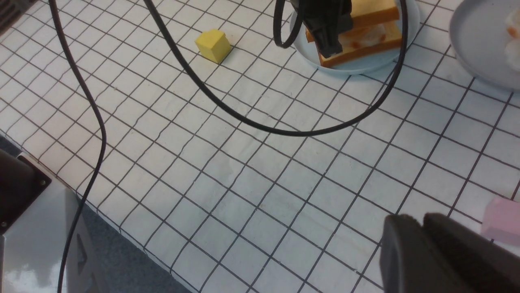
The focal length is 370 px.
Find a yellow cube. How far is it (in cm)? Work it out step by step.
Position in the image: (212, 42)
Edges: (201, 33), (225, 55)
Size in the image = sqrt((225 - 201)**2 + (55 - 33)**2) = 33 px
Physical size ~ 4.9 cm
Distance from the camera = focal length * physical size / size in the image = 370 * 4.9 / 33 = 54.9 cm
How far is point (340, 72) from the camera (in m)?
0.52
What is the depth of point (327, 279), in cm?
40.9
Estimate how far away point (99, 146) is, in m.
0.56
